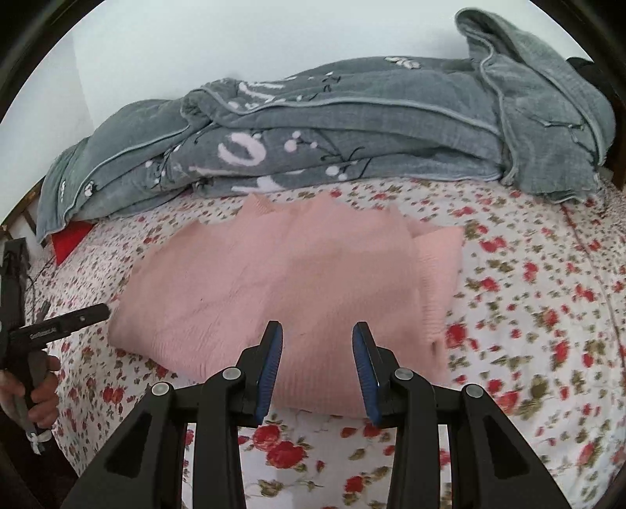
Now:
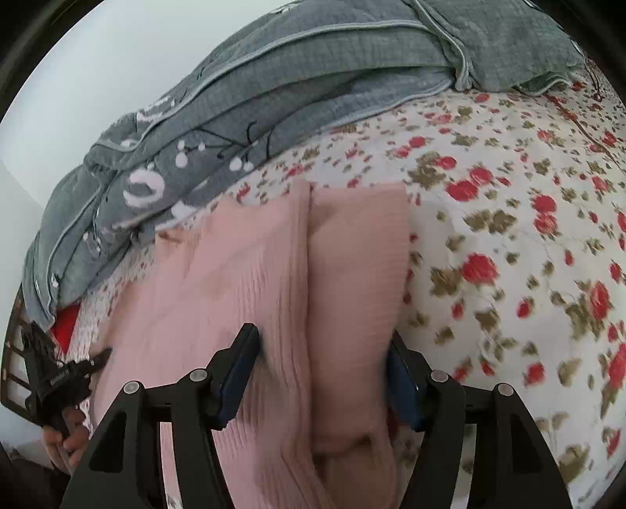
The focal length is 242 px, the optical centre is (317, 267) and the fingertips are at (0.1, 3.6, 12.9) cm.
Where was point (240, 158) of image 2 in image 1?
[338, 168]
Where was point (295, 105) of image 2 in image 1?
[392, 149]
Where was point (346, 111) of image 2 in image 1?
[426, 170]
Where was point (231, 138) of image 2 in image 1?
[340, 150]
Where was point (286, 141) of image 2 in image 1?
[377, 172]
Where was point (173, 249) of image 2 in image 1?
[264, 213]
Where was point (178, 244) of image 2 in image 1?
[270, 211]
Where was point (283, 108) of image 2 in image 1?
[385, 147]
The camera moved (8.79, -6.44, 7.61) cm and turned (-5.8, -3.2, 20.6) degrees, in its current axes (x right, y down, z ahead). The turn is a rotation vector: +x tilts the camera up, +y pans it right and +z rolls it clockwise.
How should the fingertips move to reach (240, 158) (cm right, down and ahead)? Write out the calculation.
Match in image 1: (338, 168)
Lens distortion: too large to triangulate
Depth ~ 27.9 cm
Right of the camera ~ -9.9 cm
Down from the camera ~ -14.0 cm
From the fingertips = (right, down, depth) - fingertips = (-9.9, -14.0, 27.9) - (0.1, 3.6, 12.9) = (-10.0, -17.6, 15.0) cm
Between the fingers? no
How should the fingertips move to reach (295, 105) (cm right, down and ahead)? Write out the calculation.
Match in image 1: (392, 149)
Lens distortion: too large to triangulate
Depth ~ 23.9 cm
Right of the camera ~ -2.6 cm
Down from the camera ~ -19.0 cm
From the fingertips = (right, down, depth) - fingertips = (-2.6, -19.0, 23.9) - (0.1, 3.6, 12.9) = (-2.7, -22.6, 11.0) cm
Between the fingers? no
